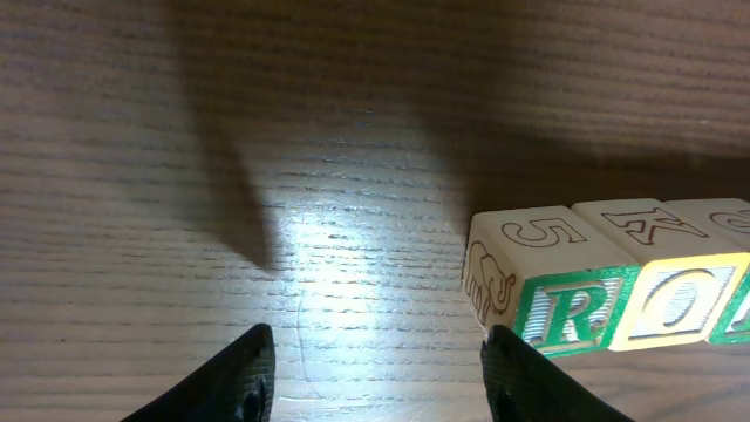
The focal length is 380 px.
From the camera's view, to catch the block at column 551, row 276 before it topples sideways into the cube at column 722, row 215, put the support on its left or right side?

right

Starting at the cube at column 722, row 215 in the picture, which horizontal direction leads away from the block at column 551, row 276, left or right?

right

